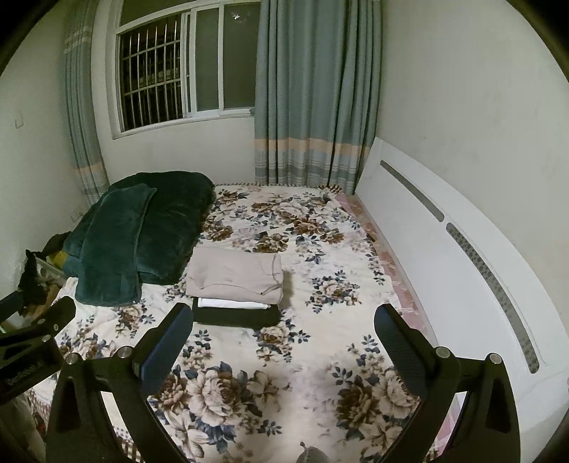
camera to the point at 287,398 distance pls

about 20.2 in

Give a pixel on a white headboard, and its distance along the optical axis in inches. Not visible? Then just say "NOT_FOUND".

462,249, 24.0 in

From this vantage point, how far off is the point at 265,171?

about 62.2 in

